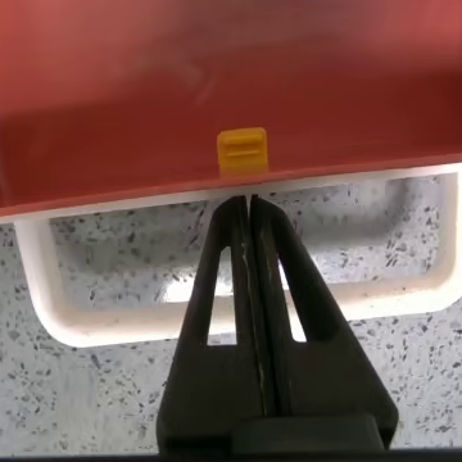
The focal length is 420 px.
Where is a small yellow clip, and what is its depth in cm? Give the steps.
Position in the image: (241, 143)
Opposite edges: (218, 153), (266, 149)
Apparent span = √((266 - 218)² + (153 - 149)²) = 48 px
Real span ≈ 1.4 cm
Distance = focal length × real span / apparent span = 420 × 1.4 / 48 = 12.2 cm
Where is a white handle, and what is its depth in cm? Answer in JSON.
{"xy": [62, 316], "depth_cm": 15.5}
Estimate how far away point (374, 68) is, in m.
0.160
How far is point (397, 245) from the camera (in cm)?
17.8
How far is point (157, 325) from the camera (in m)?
0.167
